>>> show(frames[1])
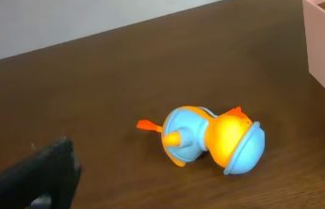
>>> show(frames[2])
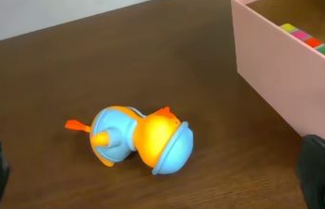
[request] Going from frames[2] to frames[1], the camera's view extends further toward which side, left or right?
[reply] left
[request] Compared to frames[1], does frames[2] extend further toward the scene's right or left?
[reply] right
